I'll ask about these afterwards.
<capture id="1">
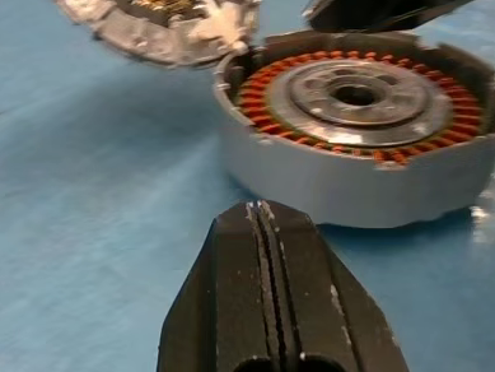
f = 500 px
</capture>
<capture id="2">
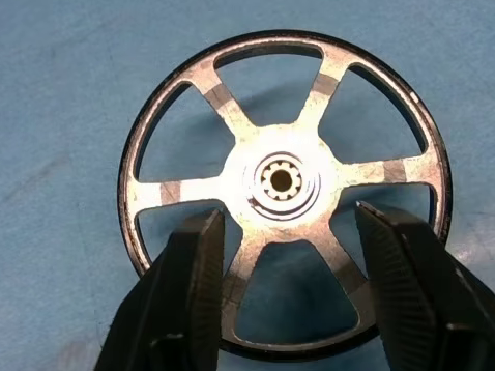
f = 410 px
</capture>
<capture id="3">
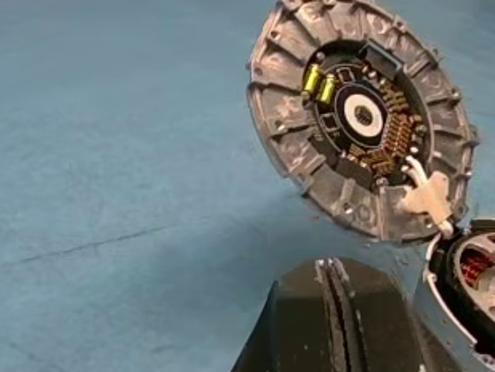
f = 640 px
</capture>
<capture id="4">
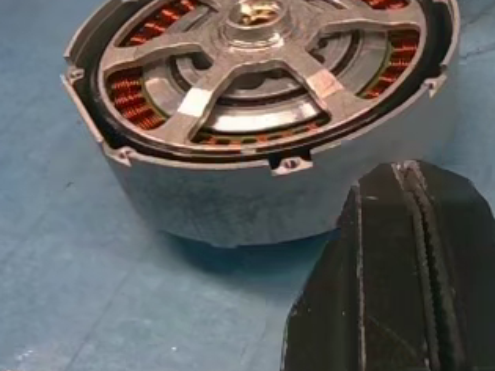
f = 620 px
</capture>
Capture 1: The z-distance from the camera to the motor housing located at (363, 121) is 15.6 cm.
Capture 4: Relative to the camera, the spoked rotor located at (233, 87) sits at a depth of 14.5 cm.
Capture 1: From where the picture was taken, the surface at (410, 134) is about 15.3 cm away.
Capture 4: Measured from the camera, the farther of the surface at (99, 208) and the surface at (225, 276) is the surface at (99, 208).
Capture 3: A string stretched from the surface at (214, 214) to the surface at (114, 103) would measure 10.7 cm.
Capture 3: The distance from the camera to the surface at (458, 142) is 22.5 cm.
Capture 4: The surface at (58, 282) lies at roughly 15.9 cm from the camera.
